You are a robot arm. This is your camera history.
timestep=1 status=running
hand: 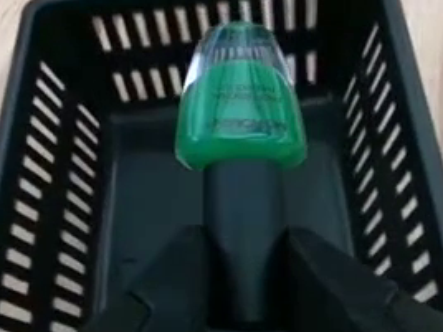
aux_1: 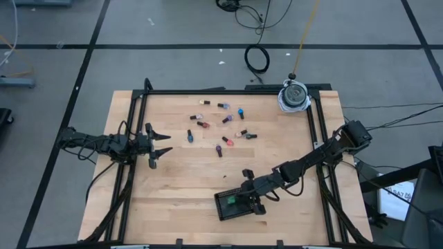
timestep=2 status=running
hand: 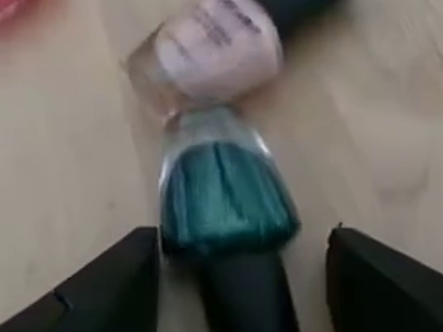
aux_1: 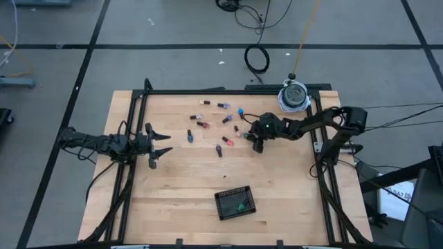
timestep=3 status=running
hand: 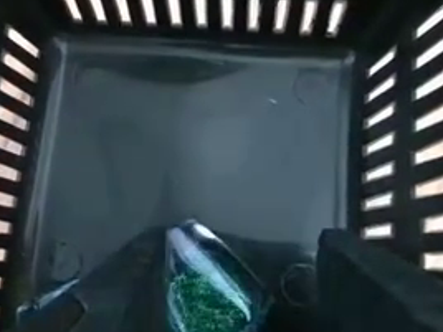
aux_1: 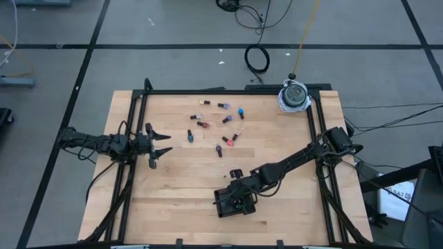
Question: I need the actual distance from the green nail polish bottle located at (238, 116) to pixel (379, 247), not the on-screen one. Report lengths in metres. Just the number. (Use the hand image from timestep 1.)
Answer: 0.073

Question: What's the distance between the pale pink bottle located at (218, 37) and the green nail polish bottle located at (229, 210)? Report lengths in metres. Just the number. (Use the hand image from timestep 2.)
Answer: 0.029

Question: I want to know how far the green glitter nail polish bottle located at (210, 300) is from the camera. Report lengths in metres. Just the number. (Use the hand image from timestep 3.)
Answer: 0.123

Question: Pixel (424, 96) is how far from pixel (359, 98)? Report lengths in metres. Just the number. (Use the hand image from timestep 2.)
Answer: 0.011

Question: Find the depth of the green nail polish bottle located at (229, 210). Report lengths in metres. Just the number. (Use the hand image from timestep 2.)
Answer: 0.080

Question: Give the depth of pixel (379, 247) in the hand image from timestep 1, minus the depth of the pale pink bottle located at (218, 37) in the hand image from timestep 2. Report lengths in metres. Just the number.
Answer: 0.065

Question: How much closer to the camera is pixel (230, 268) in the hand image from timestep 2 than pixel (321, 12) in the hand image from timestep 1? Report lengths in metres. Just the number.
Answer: 0.089

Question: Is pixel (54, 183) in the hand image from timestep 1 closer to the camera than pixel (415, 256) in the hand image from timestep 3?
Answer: No.

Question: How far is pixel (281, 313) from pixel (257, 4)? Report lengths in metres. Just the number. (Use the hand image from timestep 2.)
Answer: 0.051

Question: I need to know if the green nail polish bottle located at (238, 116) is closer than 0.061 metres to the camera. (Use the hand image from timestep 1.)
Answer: No.

